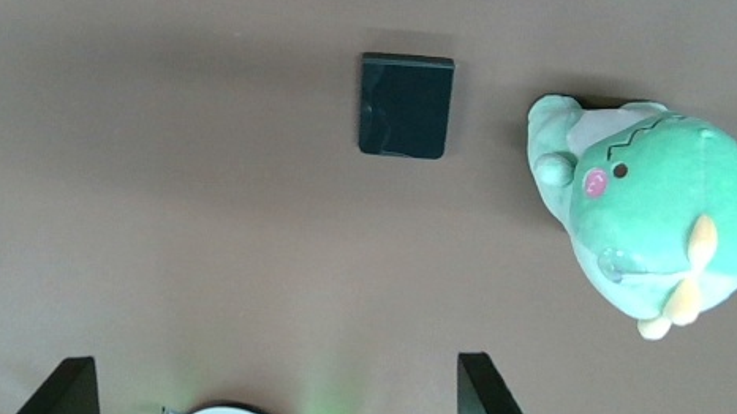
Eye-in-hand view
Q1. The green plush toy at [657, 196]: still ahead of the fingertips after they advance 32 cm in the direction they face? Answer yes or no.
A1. no

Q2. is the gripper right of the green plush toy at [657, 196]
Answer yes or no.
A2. no

